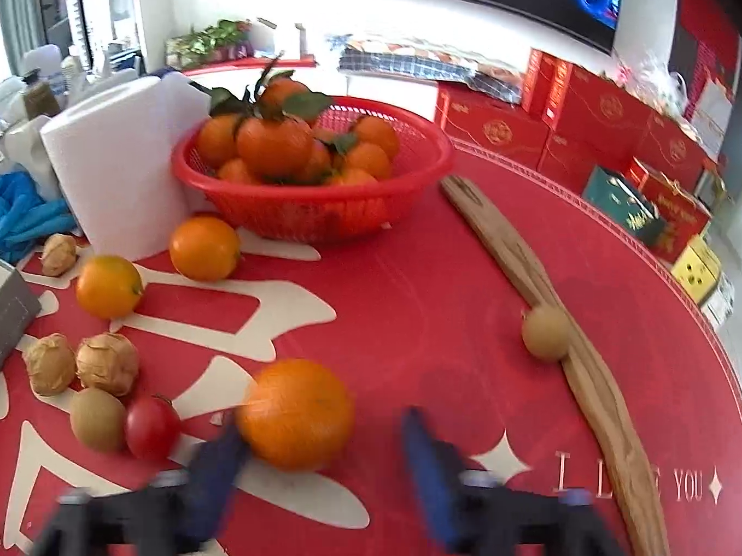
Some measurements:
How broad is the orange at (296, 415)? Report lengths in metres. roughly 0.035 m
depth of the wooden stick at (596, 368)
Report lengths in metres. roughly 0.126 m
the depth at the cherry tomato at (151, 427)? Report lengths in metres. roughly 0.104 m
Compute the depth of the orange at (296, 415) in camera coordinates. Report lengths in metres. roughly 0.095 m
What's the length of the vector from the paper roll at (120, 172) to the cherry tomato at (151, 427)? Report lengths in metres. roughly 0.128 m
